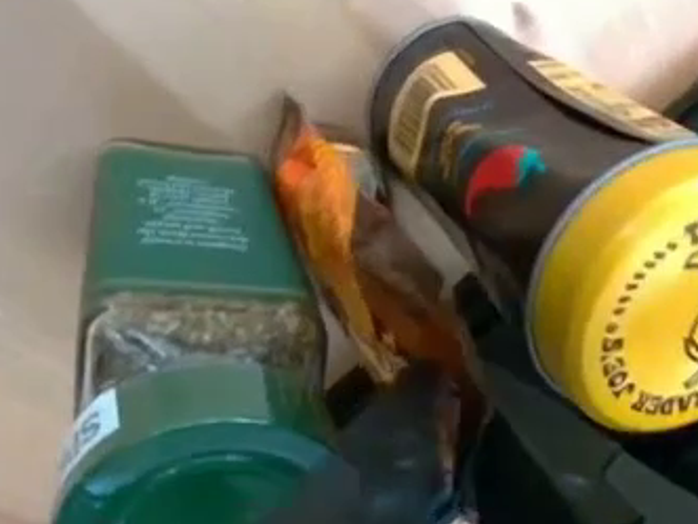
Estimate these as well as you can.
Say the depth of the spot at pixel (511, 510).
[a] 84 millimeters [b] 46 millimeters
[a]
Say the depth of the spot at pixel (688, 64).
[a] 208 millimeters [b] 95 millimeters [c] 454 millimeters [d] 990 millimeters
[a]
Say the depth of the spot at pixel (564, 104).
[a] 70 millimeters [b] 135 millimeters
[b]
Say the depth of the spot at pixel (682, 379).
[a] 60 millimeters [b] 114 millimeters
[b]
Say the depth of the spot at pixel (156, 409).
[a] 56 millimeters [b] 105 millimeters
[b]
Say the depth of the spot at pixel (24, 341).
[a] 117 millimeters [b] 204 millimeters [c] 618 millimeters [d] 355 millimeters
[b]
Find out if the spot at pixel (55, 365) is farther than 500 millimeters from the camera
[a] Yes [b] No
[b]
what is distance between the spot at pixel (564, 104) and the spot at pixel (688, 64)
[a] 220 millimeters [b] 101 millimeters
[b]
